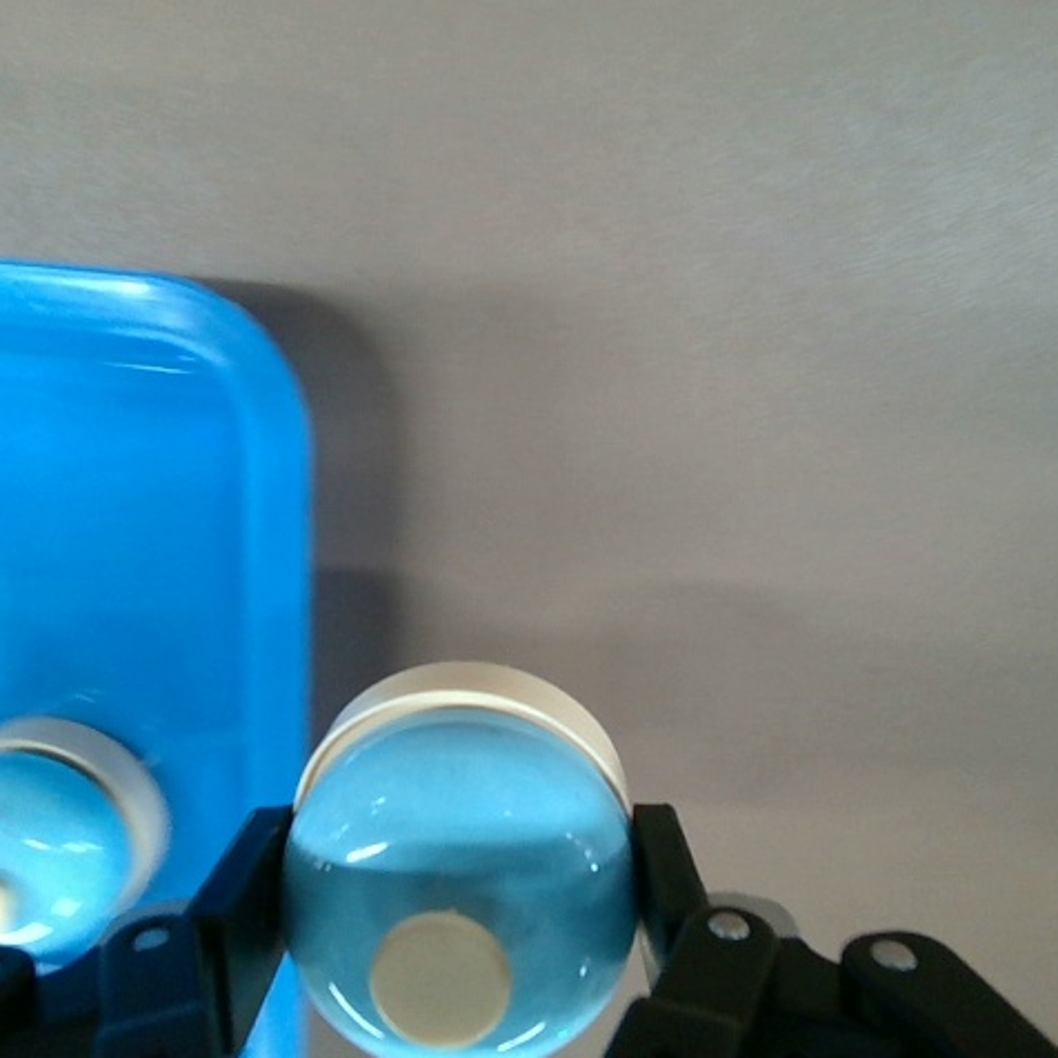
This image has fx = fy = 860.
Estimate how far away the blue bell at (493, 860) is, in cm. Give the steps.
Real size: about 5.2 cm
Endpoints: (285, 860), (632, 860)
Size in the image = 632 - 285 = 347 px
Depth = focal length * real size / size in the image = 860 * 5.2 / 347 = 12.9 cm
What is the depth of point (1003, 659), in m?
0.227
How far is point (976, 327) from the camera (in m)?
0.205
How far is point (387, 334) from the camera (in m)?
0.215
